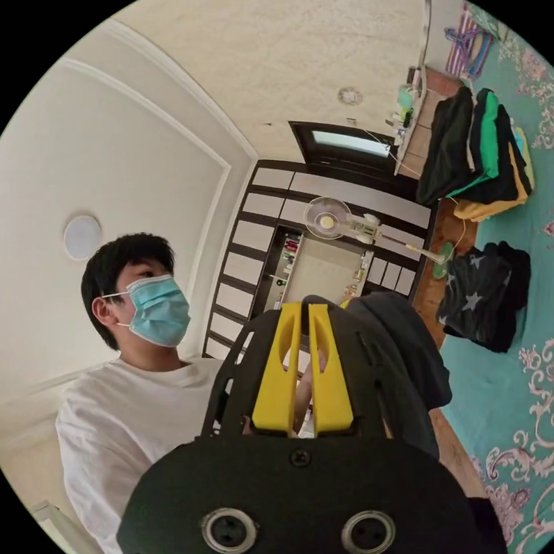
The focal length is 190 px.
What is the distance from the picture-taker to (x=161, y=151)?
7.076 feet

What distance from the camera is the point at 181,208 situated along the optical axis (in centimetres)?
282.0

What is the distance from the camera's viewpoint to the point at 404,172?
194.6cm

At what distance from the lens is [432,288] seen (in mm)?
2254

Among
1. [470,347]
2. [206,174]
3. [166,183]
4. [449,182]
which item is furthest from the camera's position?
[206,174]

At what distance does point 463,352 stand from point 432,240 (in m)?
2.907

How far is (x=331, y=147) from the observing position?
9.890ft

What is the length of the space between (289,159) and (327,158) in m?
0.774

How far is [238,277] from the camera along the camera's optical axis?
12.786 ft

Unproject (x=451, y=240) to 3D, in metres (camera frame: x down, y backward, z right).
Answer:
(-0.588, -1.964, 2.316)

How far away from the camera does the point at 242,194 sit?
3.810 metres

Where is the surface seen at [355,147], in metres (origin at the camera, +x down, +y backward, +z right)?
(-2.198, -2.711, 1.214)

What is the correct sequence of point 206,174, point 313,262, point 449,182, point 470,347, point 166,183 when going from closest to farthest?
point 449,182
point 470,347
point 166,183
point 206,174
point 313,262

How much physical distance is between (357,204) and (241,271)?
249.9cm

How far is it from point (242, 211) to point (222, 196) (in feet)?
1.817

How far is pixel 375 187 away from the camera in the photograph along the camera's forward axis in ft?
9.860

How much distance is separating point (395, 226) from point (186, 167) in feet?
11.379

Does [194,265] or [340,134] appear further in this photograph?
[194,265]

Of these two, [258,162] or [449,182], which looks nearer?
[449,182]

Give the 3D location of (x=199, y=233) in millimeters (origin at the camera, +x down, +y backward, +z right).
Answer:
(-780, -3322, -1376)

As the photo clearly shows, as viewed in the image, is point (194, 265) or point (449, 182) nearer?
point (449, 182)

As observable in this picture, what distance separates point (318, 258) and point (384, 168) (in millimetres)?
2111

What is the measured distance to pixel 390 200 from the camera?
2904 mm
